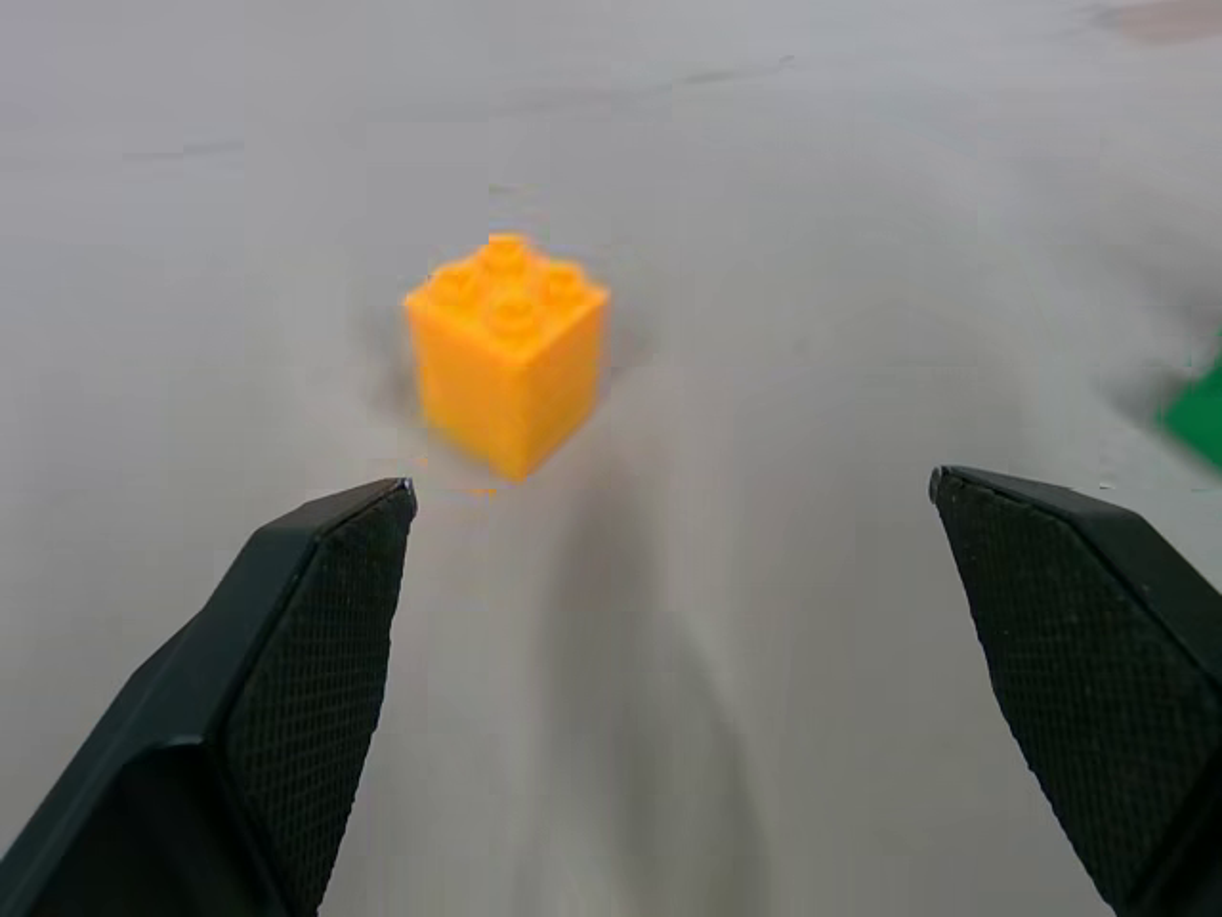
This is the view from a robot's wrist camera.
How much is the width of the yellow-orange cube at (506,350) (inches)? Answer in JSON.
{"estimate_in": 2.1}

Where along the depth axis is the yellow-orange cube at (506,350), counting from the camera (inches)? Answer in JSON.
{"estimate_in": 6.1}

